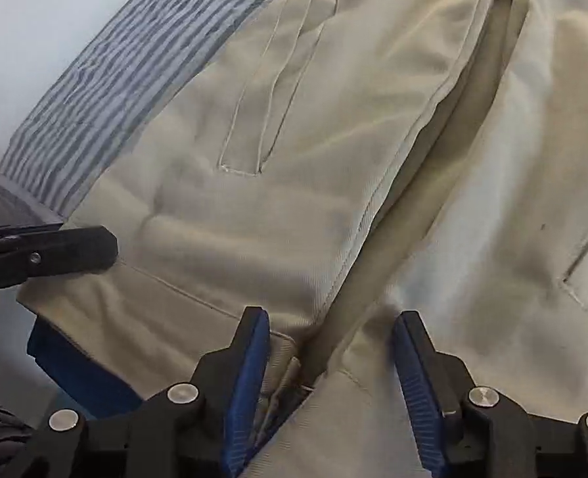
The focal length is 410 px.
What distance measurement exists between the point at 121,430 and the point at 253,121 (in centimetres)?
15.2

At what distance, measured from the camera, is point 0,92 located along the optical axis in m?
0.37

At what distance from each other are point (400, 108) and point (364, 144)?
2.3 cm

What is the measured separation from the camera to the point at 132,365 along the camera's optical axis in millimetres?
151

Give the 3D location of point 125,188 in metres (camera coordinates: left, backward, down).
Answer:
(0.089, -0.201, -0.026)

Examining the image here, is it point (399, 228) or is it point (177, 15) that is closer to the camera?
point (399, 228)

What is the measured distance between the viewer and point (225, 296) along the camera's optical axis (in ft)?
0.51

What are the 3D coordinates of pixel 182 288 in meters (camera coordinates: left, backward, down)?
(0.046, -0.163, 0.021)

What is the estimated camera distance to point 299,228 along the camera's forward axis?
0.15 meters

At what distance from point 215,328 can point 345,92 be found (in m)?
0.12

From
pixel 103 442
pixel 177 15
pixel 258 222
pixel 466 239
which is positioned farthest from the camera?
pixel 177 15

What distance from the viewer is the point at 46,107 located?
395 millimetres

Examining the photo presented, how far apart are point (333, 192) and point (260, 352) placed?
7.0 centimetres

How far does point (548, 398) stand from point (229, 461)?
0.339 feet

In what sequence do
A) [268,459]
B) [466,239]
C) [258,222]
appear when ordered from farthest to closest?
[258,222] → [466,239] → [268,459]

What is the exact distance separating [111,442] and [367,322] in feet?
0.29

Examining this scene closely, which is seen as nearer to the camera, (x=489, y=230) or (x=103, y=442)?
(x=103, y=442)

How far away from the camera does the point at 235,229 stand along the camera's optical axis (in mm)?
167

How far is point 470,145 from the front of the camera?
15.2cm

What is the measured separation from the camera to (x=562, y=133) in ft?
0.46

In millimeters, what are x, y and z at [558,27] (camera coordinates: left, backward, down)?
(-137, -158, -109)

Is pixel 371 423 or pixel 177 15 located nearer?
pixel 371 423

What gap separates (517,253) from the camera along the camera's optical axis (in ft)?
0.43
